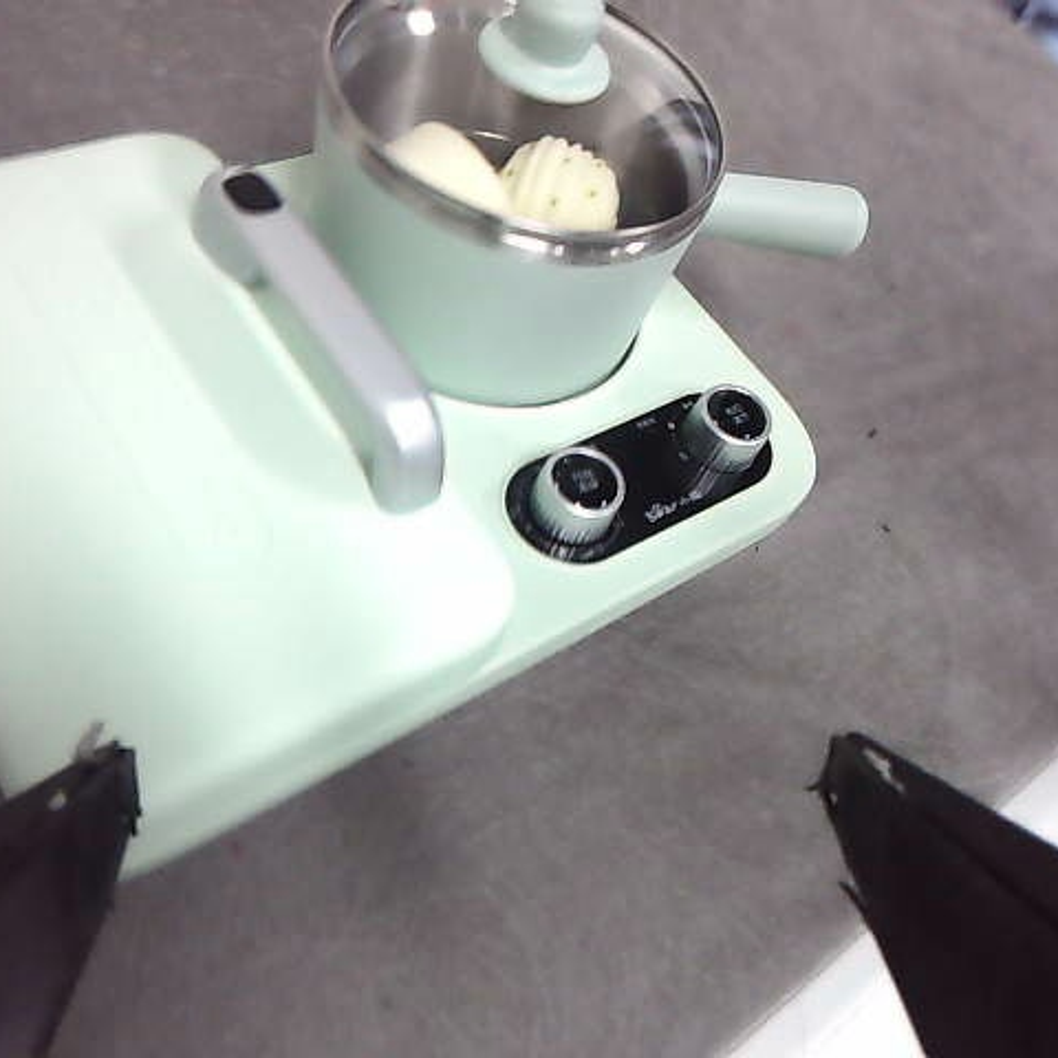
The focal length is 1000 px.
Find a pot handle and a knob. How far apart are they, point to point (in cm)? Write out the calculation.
Pot handle: pixel (763, 210), depth ≈ 42.8 cm
Knob: pixel (578, 494), depth ≈ 37.2 cm
Offset across the image ≈ 14.9 cm
Depth offset = 42.8 - 37.2 = 5.6 cm
Total distance = √(offset across the image² + depth offset²) = √(14.9² + 5.6²) = 15.9 cm
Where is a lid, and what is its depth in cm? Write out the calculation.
Pixel: (406, 67)
Edges: (330, 118), (721, 142)
Apparent span = √((721 - 330)² + (142 - 118)²) = 392 px
Physical span ≈ 14.9 cm
Depth = focal length · physical span / apparent span = 1000 · 14.9 / 392 = 38.0 cm
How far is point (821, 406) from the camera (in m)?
0.542
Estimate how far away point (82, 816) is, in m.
0.108
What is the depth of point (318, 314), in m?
0.323
